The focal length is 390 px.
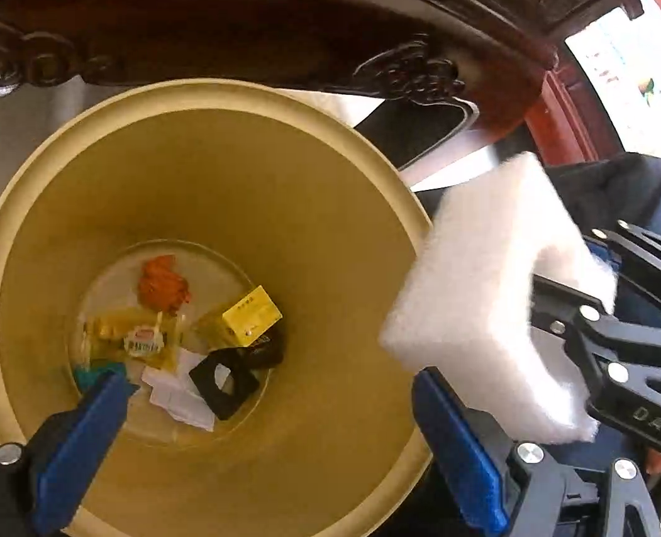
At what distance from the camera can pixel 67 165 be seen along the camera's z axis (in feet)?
0.514

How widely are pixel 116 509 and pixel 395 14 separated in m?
0.337

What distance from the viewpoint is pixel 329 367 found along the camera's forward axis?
365 millimetres

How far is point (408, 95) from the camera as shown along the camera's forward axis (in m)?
0.301

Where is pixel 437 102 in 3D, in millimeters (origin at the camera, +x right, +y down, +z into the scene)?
(103, -152, 326)

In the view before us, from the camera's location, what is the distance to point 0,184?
32.1 cm

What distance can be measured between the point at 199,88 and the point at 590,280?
8.79 inches

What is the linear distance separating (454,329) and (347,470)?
0.193 metres

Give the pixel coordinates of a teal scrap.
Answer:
(92, 375)

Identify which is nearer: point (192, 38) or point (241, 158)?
point (192, 38)

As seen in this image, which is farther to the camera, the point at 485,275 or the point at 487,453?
the point at 485,275

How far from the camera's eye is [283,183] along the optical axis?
0.994 feet

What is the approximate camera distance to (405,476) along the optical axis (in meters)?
0.221

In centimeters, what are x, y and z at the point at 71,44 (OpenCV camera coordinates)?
(-12.1, -11.2, 13.4)

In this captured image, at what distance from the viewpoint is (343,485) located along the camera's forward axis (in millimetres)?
234

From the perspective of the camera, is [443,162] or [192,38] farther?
[443,162]

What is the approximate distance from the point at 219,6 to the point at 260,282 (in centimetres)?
32.0

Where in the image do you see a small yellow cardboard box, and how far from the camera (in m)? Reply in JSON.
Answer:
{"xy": [253, 318], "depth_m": 0.355}

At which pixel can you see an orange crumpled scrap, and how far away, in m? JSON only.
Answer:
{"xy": [161, 283], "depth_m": 0.392}

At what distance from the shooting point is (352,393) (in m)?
0.319

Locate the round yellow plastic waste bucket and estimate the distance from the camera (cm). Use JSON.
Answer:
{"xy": [67, 202], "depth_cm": 18.3}
